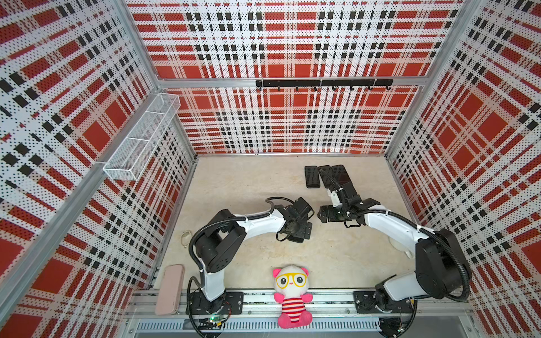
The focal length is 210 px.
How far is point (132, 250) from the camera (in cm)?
77.3
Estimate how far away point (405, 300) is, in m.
0.747
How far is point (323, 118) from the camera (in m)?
1.104
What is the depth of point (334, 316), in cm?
73.0
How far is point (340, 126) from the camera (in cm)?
115.1
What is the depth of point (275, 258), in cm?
85.8
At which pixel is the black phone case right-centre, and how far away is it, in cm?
(327, 174), 112.1 cm
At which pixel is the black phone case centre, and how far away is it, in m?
(312, 172), 1.131 m
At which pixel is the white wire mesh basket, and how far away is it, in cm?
(128, 162), 69.3 cm
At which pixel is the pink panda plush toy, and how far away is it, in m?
(292, 281), 0.722 m
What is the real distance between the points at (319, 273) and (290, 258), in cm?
12.5
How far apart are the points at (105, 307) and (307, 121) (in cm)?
109.7
